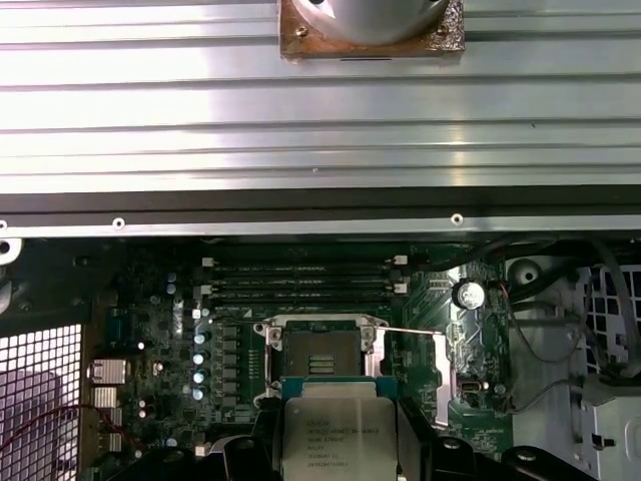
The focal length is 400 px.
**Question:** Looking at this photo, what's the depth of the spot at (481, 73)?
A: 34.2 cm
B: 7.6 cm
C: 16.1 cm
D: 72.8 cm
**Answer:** A

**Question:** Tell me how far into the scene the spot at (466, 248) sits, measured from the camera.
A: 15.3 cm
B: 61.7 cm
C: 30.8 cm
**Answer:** C

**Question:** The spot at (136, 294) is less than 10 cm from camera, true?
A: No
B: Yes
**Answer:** A

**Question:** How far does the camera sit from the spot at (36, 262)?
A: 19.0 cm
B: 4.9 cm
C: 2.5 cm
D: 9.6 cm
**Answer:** A

